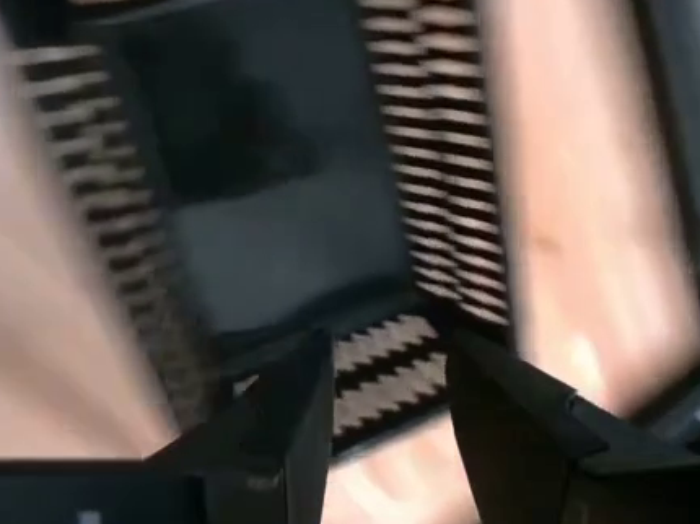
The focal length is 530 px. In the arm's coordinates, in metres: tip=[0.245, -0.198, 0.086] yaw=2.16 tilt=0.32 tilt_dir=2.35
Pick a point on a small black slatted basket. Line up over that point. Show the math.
Small black slatted basket: pixel (271, 174)
Spot straight below the gripper: (300, 237)
Offset right in the picture ≈ -0.010 m
Offset up in the picture ≈ 0.023 m
Picture right, in the arm's axes = (cos(yaw), sin(yaw)) = (cos(2.16), sin(2.16)) = (-0.556, 0.831)
Picture up, in the arm's axes = (-sin(yaw), cos(yaw)) = (-0.831, -0.556)
Move = offset right × picture right + offset up × picture up = -0.010 × (-0.556, 0.831) + 0.023 × (-0.831, -0.556) = (-0.014, -0.021) m
New position = tip + move = (0.245, -0.198) + (-0.014, -0.021) = (0.231, -0.219) m
Length of the move = √((-0.014)² + (-0.021)²) = 0.025 m
Lined up before moving (within 0.02 m)? 0.025 ≥ 0.02, so no
